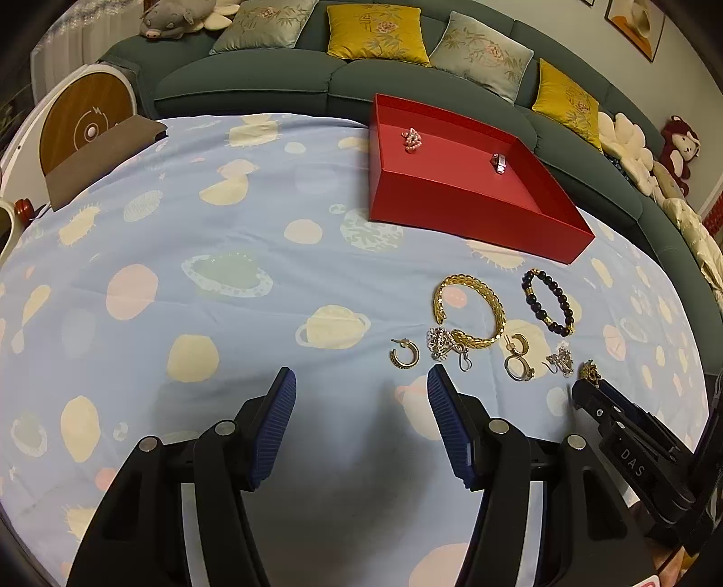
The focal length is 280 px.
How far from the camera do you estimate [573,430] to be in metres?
0.154

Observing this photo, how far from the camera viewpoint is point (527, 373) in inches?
6.89

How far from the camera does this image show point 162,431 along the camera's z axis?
11.3 centimetres

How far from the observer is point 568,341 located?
0.651ft

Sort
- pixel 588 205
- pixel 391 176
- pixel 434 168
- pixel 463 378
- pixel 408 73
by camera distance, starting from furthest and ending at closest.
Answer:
pixel 588 205 → pixel 408 73 → pixel 434 168 → pixel 391 176 → pixel 463 378

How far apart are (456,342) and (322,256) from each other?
112mm

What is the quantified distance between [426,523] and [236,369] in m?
0.137

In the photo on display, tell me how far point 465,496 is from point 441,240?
0.643ft

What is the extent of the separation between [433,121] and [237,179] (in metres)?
0.298

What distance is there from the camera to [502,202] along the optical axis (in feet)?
0.657

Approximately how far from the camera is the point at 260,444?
0.072m

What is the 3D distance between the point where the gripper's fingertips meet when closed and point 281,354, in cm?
5.3

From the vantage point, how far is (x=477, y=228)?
0.748ft

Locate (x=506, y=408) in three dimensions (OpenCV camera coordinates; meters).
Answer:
(0.094, 0.069, 0.159)

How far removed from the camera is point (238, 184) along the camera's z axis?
0.212m

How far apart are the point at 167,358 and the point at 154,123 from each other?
1.286ft

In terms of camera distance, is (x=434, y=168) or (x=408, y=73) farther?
(x=408, y=73)

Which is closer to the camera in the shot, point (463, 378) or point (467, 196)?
point (463, 378)

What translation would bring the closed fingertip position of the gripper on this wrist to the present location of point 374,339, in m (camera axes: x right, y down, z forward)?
(0.007, -0.013, 0.040)

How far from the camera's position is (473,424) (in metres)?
0.079

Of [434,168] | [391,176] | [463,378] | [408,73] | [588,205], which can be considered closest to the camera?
[463,378]

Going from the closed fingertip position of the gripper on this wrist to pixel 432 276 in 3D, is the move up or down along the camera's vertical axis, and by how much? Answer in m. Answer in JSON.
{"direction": "up", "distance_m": 0.055}

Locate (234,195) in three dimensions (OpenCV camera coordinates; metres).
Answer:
(-0.110, -0.092, 0.208)

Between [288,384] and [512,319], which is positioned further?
[512,319]

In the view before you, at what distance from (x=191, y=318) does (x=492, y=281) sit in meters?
0.227

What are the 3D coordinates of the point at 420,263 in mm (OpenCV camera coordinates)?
(44, -31, 212)

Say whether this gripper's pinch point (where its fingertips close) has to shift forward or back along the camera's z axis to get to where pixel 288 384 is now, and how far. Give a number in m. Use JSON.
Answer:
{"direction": "back", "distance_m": 0.023}
